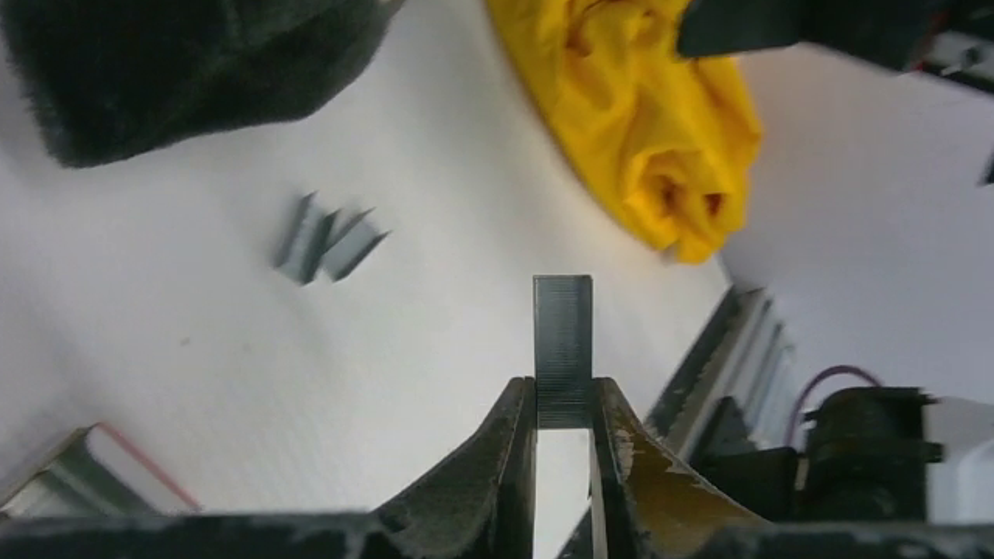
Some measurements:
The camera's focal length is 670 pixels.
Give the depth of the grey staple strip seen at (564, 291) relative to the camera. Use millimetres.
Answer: The grey staple strip seen at (564, 291) sits 145 millimetres from the camera.
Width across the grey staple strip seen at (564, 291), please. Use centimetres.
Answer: The span of the grey staple strip seen at (564, 291) from edge to edge is 1.2 centimetres.
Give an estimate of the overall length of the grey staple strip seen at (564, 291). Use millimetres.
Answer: The real-world length of the grey staple strip seen at (564, 291) comes to approximately 33 millimetres.
